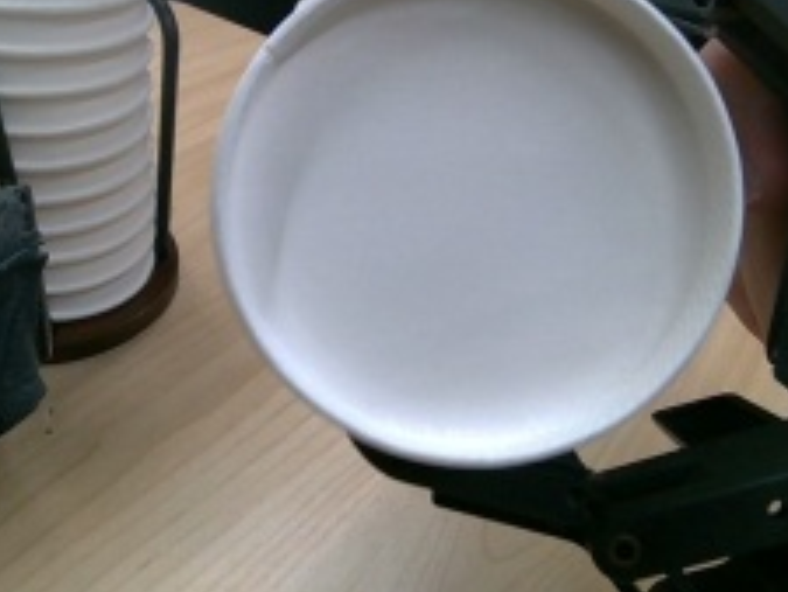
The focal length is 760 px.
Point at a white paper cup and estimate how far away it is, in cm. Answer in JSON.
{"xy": [481, 176], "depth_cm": 10.5}
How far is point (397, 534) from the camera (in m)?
0.25
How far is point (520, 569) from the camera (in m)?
0.24
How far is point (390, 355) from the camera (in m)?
0.11
